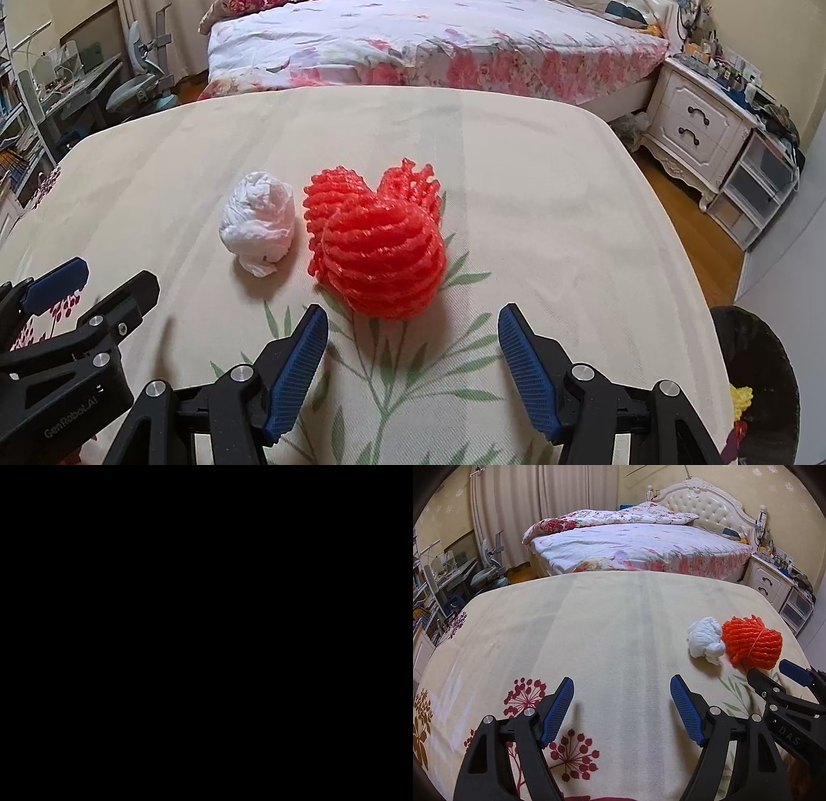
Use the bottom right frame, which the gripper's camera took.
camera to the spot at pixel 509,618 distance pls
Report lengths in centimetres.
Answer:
Approximately 20.4 centimetres.
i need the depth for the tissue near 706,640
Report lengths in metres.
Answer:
Around 0.132 metres.
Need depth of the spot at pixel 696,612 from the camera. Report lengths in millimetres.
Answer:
About 206 millimetres.
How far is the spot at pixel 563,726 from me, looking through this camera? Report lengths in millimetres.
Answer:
I'd estimate 110 millimetres.
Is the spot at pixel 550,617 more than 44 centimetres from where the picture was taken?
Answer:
nope
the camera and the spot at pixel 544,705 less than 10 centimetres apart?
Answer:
yep
